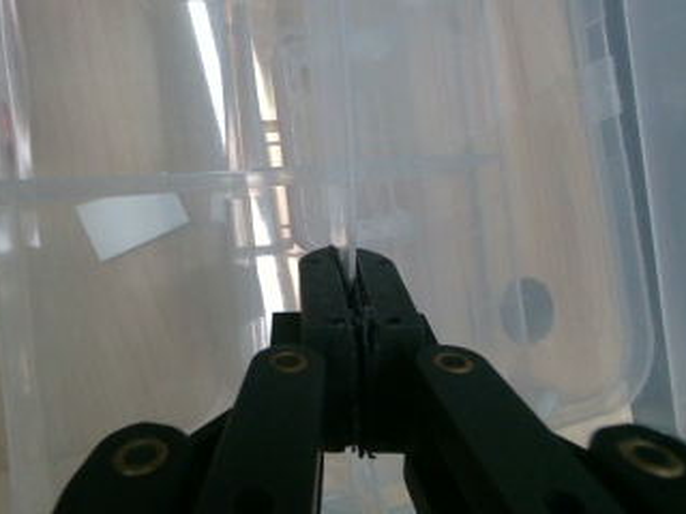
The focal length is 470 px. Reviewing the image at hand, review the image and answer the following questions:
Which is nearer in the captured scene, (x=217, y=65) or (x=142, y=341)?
(x=142, y=341)

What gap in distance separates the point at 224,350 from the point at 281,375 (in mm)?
207

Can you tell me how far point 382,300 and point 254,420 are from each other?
37mm

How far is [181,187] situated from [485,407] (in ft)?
0.761

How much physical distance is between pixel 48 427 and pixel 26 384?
0.025 metres

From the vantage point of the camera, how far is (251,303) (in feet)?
0.885

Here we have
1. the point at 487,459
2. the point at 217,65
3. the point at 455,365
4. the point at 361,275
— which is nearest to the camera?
the point at 487,459

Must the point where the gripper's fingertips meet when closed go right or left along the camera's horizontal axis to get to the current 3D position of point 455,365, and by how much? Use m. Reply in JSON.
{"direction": "right", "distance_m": 0.019}

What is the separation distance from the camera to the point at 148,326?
24.9 centimetres

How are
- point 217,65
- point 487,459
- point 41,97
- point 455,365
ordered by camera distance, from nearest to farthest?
1. point 487,459
2. point 455,365
3. point 41,97
4. point 217,65

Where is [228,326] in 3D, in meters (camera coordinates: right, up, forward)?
(-0.067, -0.040, 0.265)

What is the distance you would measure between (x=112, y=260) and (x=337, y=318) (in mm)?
202

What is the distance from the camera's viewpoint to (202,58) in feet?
0.876

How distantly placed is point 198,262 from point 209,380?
0.221 feet

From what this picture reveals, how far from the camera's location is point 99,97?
245 mm

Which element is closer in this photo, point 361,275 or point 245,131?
point 361,275

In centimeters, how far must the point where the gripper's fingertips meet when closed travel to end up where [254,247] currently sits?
16.7

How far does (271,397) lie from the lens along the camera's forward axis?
0.063m

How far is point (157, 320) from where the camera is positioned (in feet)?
0.822

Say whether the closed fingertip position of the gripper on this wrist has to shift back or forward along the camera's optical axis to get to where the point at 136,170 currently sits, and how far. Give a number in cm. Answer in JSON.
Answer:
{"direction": "forward", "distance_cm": 13.7}

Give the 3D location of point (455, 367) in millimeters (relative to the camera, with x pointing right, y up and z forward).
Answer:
(17, -17, 75)

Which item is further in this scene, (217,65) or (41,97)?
(217,65)

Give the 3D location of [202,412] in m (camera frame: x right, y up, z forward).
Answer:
(-0.080, -0.088, 0.258)

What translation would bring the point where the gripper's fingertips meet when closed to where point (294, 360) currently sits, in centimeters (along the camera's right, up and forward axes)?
(-0.6, -1.0, -3.9)

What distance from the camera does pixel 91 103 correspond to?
243mm

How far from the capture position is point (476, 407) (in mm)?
64

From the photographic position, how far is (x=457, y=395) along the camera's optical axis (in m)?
0.067
